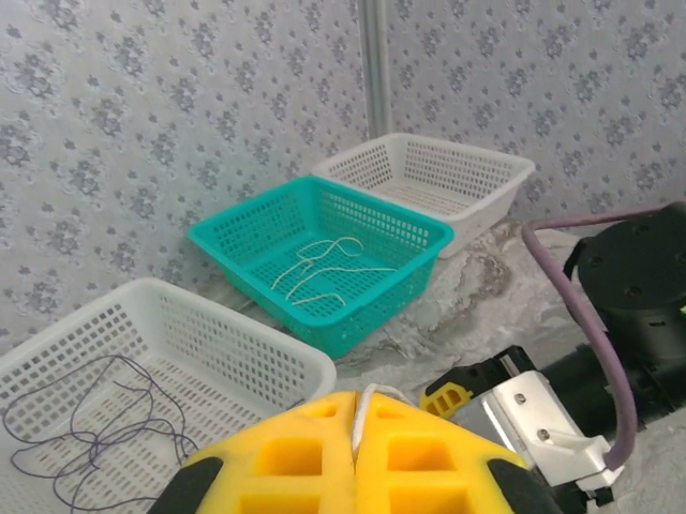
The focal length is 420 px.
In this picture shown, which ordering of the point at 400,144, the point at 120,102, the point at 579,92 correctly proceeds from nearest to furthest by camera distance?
the point at 120,102 → the point at 579,92 → the point at 400,144

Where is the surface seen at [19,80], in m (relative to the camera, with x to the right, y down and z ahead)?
(-0.380, -0.205, 0.482)

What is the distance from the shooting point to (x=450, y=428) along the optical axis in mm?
73

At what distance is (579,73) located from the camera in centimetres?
66.1

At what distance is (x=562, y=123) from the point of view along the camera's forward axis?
71.4 centimetres

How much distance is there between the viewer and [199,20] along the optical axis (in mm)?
611

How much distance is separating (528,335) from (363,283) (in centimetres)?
25.1

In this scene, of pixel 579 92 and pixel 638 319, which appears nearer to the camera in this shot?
pixel 638 319

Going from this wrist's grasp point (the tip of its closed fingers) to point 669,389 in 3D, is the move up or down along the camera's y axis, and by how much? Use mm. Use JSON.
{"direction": "down", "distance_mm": 37}

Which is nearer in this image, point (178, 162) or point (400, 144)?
point (178, 162)

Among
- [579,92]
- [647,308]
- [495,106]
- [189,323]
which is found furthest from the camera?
[495,106]

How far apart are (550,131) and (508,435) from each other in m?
0.667

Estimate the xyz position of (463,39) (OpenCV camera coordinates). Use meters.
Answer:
(0.209, -0.397, 0.757)

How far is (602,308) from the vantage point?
8.15 inches

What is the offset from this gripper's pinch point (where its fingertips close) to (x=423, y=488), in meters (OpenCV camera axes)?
(0.009, -0.003, -0.035)

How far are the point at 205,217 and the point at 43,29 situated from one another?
32.6 centimetres

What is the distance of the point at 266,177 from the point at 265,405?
1.460 ft

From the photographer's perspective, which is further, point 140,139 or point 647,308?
point 140,139

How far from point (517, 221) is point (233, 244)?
515mm

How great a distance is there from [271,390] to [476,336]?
0.887ft

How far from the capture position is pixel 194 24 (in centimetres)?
60.8

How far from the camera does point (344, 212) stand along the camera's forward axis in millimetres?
739

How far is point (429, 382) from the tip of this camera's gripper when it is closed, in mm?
434

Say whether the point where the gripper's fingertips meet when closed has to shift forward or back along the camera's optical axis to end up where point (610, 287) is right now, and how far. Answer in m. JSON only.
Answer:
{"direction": "forward", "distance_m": 0.116}

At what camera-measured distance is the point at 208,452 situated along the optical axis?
0.216ft

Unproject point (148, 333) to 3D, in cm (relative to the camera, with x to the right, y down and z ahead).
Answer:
(-27.3, 10.4, 57.2)

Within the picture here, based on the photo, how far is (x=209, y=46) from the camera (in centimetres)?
63.3
